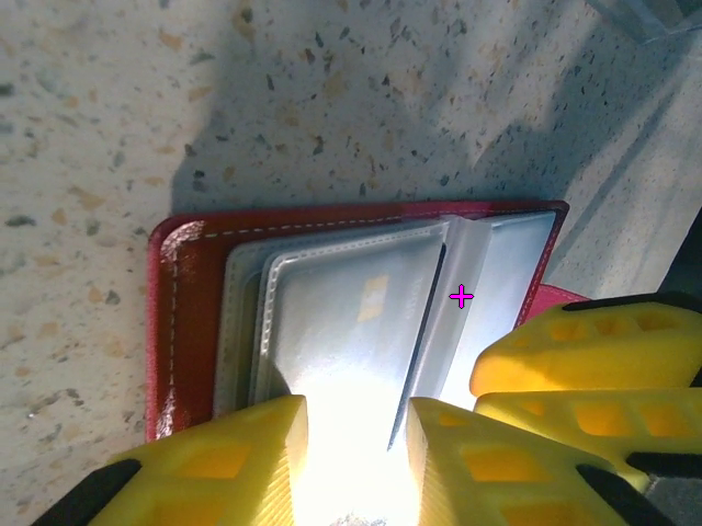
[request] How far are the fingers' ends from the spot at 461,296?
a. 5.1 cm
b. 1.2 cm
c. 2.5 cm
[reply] a. 5.1 cm
